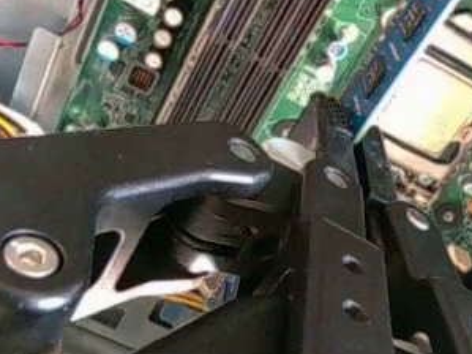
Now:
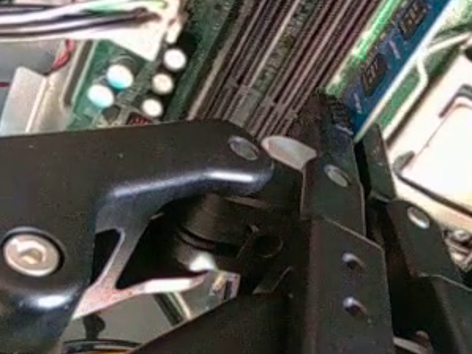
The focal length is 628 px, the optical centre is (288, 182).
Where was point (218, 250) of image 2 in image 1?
moved
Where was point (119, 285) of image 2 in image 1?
on the gripper
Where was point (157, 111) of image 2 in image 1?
[157, 64]
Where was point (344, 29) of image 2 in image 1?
out of view
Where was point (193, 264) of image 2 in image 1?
moved
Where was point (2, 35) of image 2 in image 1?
out of view
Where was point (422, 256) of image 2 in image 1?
on the gripper
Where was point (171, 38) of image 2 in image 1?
out of view
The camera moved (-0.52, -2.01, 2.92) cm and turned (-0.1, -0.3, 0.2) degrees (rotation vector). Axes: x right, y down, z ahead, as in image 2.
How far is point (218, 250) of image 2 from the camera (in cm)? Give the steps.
Match in image 1: it moved, so can't triangulate
Depth ~ 11.4 cm
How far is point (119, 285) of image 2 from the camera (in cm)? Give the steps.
Match in image 1: it moves with the camera, so can't triangulate
Depth ~ 10.5 cm
